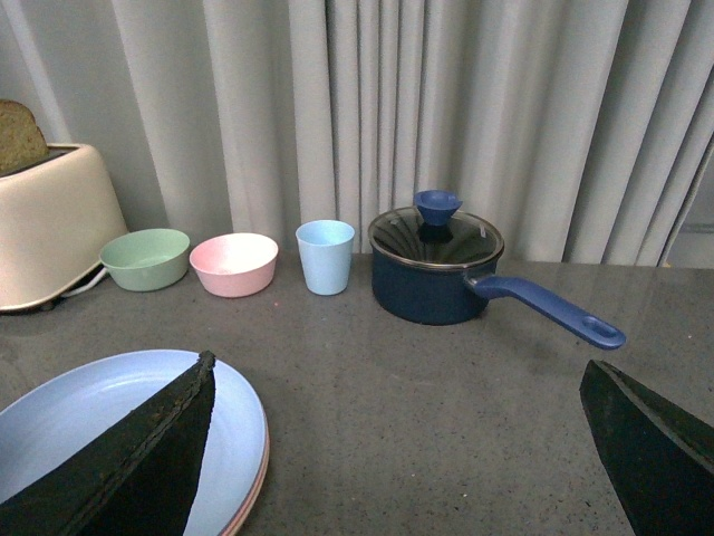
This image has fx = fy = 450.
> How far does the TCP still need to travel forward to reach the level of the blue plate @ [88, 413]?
210 millimetres forward.
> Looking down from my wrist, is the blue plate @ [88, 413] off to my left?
yes
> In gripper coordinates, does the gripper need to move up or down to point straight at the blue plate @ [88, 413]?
Down.
